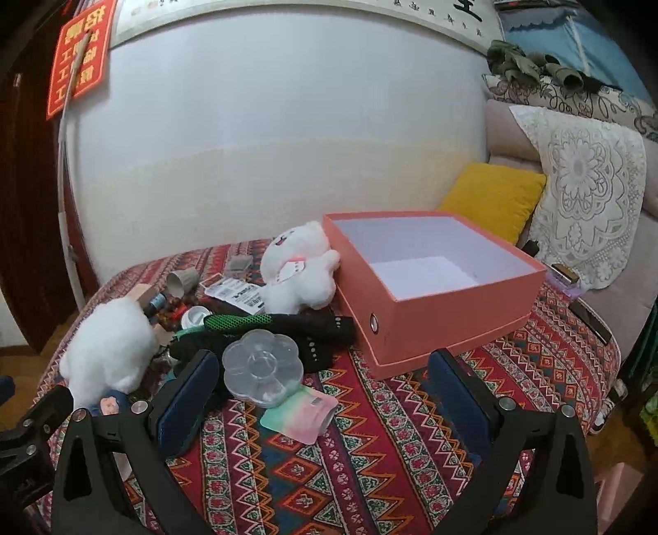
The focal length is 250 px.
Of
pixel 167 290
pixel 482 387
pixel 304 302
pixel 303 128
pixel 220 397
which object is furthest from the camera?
pixel 303 128

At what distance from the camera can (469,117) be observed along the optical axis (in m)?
0.753

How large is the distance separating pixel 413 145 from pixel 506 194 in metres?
0.377

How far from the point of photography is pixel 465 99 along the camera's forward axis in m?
0.710

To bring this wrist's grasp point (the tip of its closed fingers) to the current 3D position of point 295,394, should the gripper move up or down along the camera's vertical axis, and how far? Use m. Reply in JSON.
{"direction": "down", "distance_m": 0.098}

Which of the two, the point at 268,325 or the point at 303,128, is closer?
the point at 268,325

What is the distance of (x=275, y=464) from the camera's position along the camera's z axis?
21.0cm

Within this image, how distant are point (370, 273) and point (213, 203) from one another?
2.132 ft

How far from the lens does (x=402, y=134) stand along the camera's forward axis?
756 millimetres

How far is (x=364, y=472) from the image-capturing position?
0.657 ft

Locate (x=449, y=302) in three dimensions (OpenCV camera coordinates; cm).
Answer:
(14.5, 2.5, 26.9)

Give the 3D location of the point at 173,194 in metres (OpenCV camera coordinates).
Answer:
(-0.492, -0.281, 0.688)

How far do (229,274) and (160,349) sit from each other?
0.788ft

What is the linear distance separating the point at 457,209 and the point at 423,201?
0.476 ft

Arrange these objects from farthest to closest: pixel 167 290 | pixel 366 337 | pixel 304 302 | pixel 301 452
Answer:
pixel 167 290 > pixel 304 302 > pixel 366 337 > pixel 301 452

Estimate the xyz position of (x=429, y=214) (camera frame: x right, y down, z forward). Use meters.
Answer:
(0.258, -0.164, 0.569)

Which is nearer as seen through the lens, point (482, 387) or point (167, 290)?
point (482, 387)

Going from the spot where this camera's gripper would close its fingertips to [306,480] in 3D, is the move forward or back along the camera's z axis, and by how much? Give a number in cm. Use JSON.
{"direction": "forward", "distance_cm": 6.6}

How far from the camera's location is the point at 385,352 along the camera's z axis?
11.19 inches

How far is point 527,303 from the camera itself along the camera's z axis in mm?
345

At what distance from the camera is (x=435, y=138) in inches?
30.74

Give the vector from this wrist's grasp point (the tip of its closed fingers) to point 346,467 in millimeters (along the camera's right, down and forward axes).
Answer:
(22, 154, 78)

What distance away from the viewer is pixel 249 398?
258mm

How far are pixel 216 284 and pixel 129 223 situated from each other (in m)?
0.532

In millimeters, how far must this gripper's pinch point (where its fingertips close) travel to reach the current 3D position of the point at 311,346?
207

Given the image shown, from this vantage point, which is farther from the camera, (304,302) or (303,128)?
(303,128)

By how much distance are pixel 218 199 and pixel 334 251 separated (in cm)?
51.0
